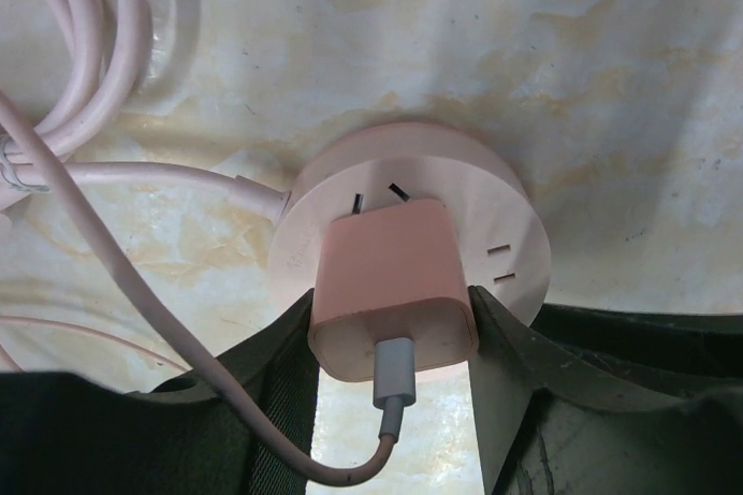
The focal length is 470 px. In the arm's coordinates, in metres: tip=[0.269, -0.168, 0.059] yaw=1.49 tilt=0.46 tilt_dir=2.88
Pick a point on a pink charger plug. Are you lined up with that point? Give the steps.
Pink charger plug: pixel (392, 295)
Going straight down, the gripper lands at: (398, 297)
Gap right in the image: about -0.005 m
Gap up in the image: about 0.019 m
Image right, in the arm's axes = (cos(yaw), sin(yaw)) = (cos(1.49), sin(1.49)) = (0.081, 0.997)
Image up, in the arm's axes = (-sin(yaw), cos(yaw)) = (-0.997, 0.081)
Move = gap right * image right + gap up * image up = -0.005 * (0.081, 0.997) + 0.019 * (-0.997, 0.081) = (-0.019, -0.003) m
Target = tip + move = (0.269, -0.168) + (-0.019, -0.003) = (0.250, -0.171) m
Length of the move = sqrt((-0.019)^2 + (-0.003)^2) = 0.019 m
Lined up (within 0.02 m)? 0.019 < 0.02, so yes
